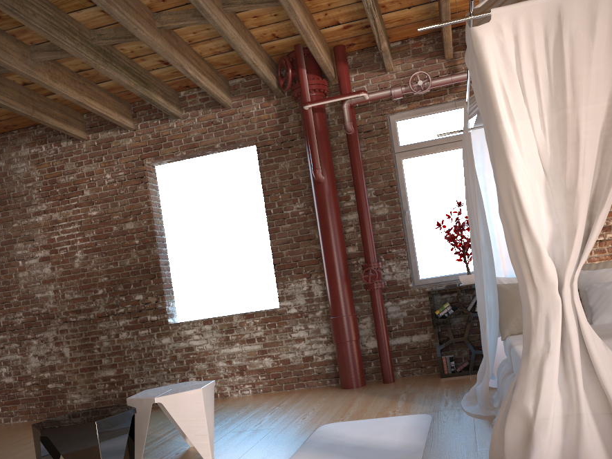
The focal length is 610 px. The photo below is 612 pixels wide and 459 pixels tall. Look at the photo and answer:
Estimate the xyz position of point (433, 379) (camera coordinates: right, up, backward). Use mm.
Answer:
(1224, -1430, -5676)

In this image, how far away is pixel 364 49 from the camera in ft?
20.9

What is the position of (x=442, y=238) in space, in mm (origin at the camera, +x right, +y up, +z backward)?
(1390, -94, -6149)

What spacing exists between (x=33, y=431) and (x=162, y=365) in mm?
3164

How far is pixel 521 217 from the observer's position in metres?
2.53

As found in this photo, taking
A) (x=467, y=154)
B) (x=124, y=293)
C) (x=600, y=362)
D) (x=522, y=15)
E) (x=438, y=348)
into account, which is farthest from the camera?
(x=124, y=293)

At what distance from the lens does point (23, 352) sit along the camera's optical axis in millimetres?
7179

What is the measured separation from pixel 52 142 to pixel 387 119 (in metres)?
3.85

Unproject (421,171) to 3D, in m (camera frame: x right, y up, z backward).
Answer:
(1.18, 0.59, -6.25)

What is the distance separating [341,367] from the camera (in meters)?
5.94

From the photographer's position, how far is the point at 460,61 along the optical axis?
612 cm

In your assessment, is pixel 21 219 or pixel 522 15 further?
pixel 21 219

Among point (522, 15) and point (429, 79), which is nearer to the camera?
point (522, 15)

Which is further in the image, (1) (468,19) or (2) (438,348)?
(2) (438,348)

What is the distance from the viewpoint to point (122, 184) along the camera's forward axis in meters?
6.97

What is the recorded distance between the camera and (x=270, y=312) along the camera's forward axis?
6457 mm

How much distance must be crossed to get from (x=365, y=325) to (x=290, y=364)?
915 mm

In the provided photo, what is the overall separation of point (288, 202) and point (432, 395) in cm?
258

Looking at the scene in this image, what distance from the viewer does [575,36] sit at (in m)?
2.52

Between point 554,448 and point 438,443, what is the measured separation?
3.98ft

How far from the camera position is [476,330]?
5.92 meters

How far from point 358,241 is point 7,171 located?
4242 millimetres

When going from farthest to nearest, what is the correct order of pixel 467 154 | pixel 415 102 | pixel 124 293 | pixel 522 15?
pixel 124 293, pixel 415 102, pixel 467 154, pixel 522 15
